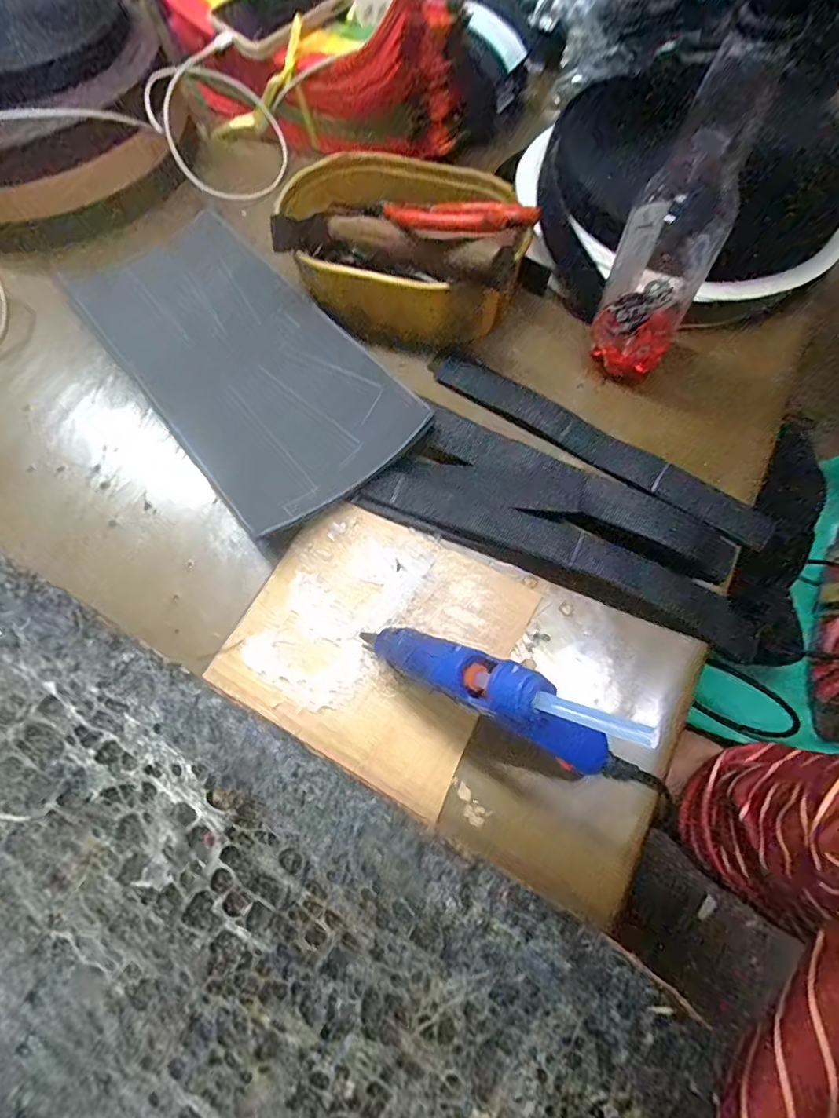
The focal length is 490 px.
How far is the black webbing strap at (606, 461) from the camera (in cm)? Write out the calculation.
Endpoints: (434, 360), (768, 538)
Physical size ≈ 26.6 cm
Apparent size = sqrt((768 - 434)^2 + (538 - 360)^2) = 378 px
Depth = focal length * physical size / apparent size = 490 * 26.6 / 378 = 34.5 cm
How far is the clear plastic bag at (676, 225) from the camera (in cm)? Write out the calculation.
Endpoints: (776, 44), (601, 369)
Physical size ≈ 23.2 cm
Apparent size = sqrt((776 - 601)^2 + (369 - 44)^2) = 369 px
Depth = focal length * physical size / apparent size = 490 * 23.2 / 369 = 30.8 cm
